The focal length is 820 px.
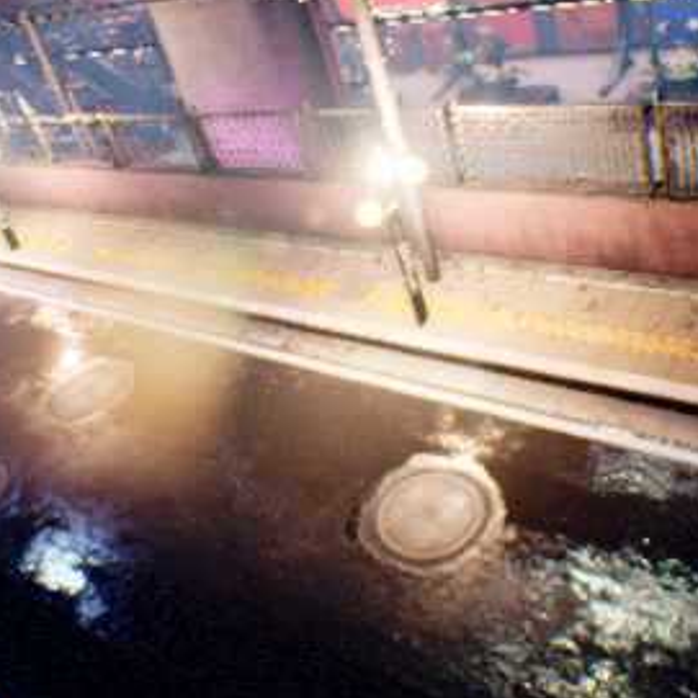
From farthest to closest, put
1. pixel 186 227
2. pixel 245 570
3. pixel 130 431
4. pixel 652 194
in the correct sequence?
pixel 186 227 → pixel 130 431 → pixel 652 194 → pixel 245 570

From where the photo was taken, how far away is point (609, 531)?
25.4 ft

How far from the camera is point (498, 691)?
6.89 meters

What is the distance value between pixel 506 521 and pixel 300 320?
4414 millimetres

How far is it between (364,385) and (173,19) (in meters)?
8.33

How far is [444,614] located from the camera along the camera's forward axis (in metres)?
7.53

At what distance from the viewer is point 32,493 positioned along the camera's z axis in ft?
33.9

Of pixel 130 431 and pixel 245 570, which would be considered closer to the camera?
pixel 245 570

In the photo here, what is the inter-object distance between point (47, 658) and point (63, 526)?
1740 mm

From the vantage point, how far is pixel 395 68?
123 ft

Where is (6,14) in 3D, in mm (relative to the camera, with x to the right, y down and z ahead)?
(-20714, -20162, 46077)

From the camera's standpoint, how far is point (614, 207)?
9.76m

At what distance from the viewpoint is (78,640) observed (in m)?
8.35

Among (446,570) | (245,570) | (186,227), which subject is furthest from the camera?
(186,227)

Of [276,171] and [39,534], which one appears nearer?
[39,534]

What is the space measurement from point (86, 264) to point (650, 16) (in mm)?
25232

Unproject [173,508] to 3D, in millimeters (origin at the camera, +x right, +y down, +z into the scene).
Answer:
(-1988, 1723, 9450)

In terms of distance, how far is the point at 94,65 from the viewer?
1744 inches

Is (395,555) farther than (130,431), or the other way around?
(130,431)

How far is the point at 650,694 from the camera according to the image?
21.6ft

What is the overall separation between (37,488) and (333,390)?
3885 mm

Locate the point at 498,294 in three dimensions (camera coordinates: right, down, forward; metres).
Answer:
(1.87, -0.75, 10.66)

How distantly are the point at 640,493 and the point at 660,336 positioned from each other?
80.6 inches
